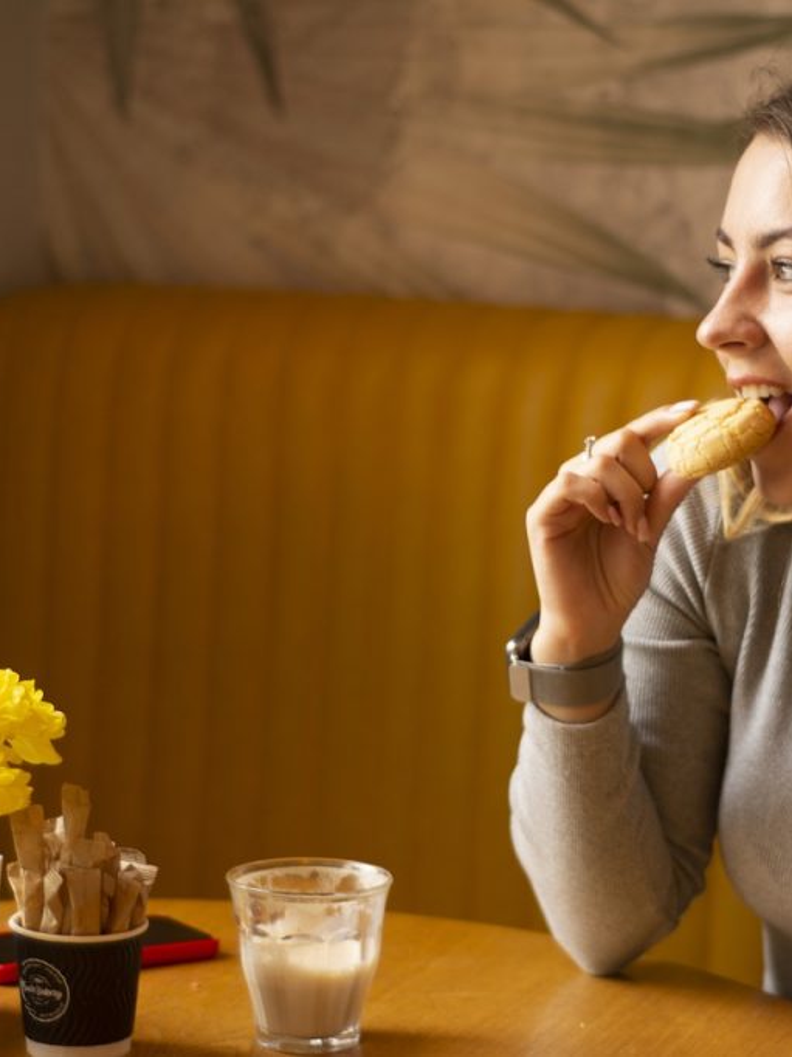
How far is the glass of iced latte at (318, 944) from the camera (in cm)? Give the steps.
Endpoints: (309, 858), (309, 1054)
Actual span: about 13.1 cm
Apparent span = 1054 - 858 = 196 px
Focal length: about 1870 px
Depth = focal length * actual span / apparent span = 1870 * 13.1 / 196 = 125.0 cm
